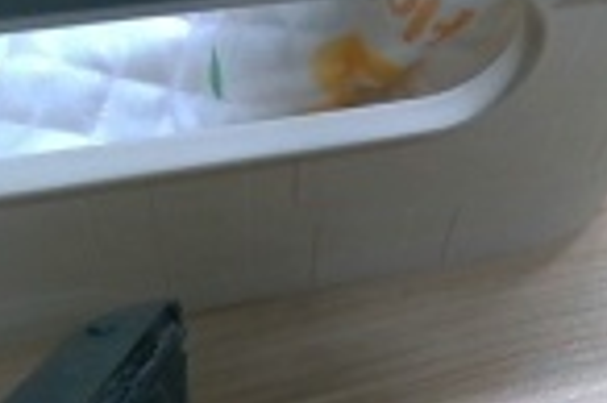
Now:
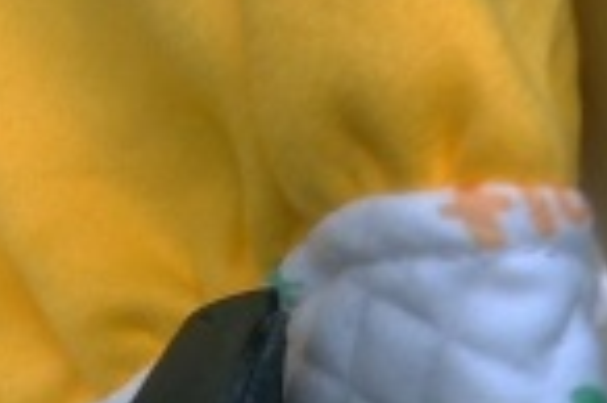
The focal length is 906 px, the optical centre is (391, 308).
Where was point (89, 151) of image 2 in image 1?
out of view
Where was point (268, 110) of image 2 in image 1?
out of view
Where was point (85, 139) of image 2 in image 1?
out of view
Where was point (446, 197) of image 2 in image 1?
out of view
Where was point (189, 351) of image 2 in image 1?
on the gripper
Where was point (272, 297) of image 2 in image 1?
on the gripper
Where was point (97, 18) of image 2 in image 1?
out of view
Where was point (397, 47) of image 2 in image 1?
out of view
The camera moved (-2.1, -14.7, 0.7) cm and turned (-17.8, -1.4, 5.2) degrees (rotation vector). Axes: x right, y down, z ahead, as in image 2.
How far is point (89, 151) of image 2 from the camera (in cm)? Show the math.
Same point in image 1: out of view, so can't triangulate
Estimated depth ≈ 12.2 cm
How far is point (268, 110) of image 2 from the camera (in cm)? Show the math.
Same point in image 1: out of view, so can't triangulate
Estimated depth ≈ 9.2 cm
